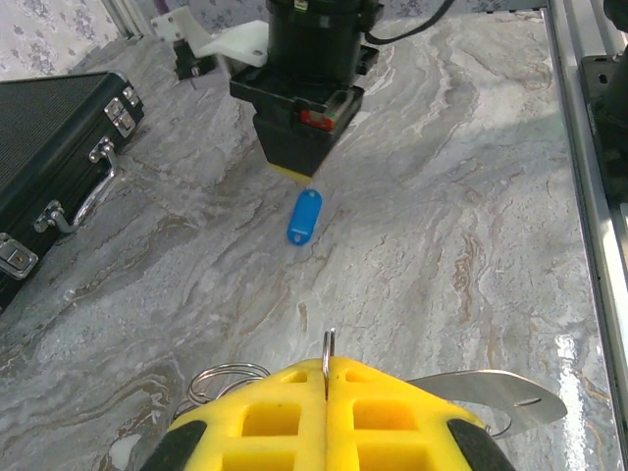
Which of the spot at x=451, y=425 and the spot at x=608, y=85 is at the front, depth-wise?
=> Should be the spot at x=451, y=425.
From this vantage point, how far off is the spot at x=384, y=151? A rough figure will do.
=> Close to 38 centimeters.
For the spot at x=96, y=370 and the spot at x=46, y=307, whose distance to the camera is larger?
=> Looks like the spot at x=46, y=307.
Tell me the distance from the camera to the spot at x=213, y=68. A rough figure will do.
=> Approximately 26 centimeters.
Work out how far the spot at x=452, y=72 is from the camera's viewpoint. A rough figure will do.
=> Estimated at 44 centimeters.
